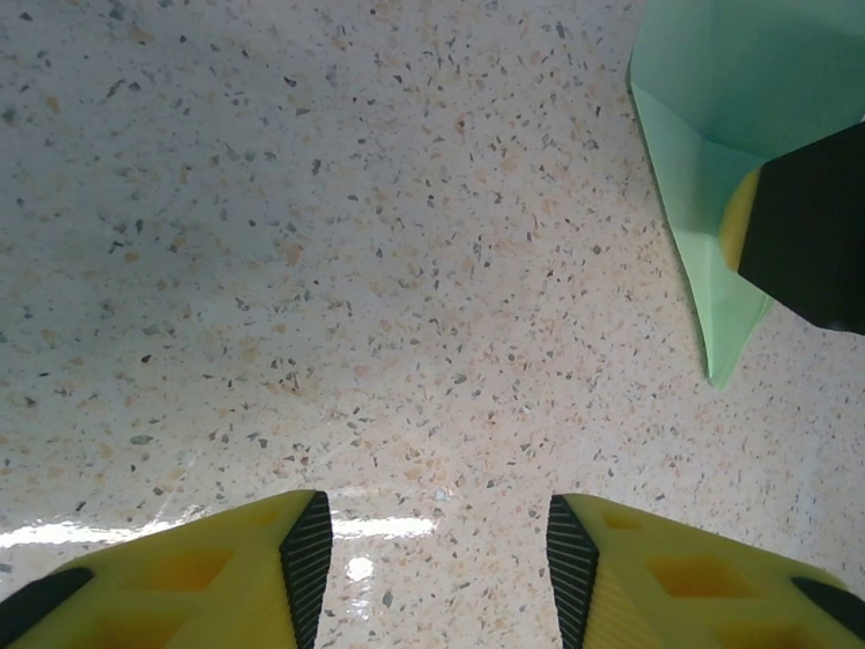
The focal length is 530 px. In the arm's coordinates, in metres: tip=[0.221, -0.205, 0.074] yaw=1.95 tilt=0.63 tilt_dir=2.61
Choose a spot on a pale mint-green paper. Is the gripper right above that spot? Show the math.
Pale mint-green paper: pixel (739, 81)
Going straight down, the gripper lands at: (327, 423)
Error right in the image ≈ 0.173 m
Error up in the image ≈ 0.121 m
Image right, in the arm's axes = (cos(yaw), sin(yaw)) = (cos(1.95), sin(1.95)) = (-0.370, 0.929)
Image up, in the arm's axes = (-sin(yaw), cos(yaw)) = (-0.929, -0.370)
Move = error right × image right + error up × image up = 0.173 × (-0.370, 0.929) + 0.121 × (-0.929, -0.370) = (-0.176, 0.116) m
Target = tip + move = (0.221, -0.205) + (-0.176, 0.116) = (0.045, -0.089) m
Distance to move = √((-0.176)² + 0.116²) = 0.211 m
Lined up (within 0.02 m)? 0.211 ≥ 0.02, so no
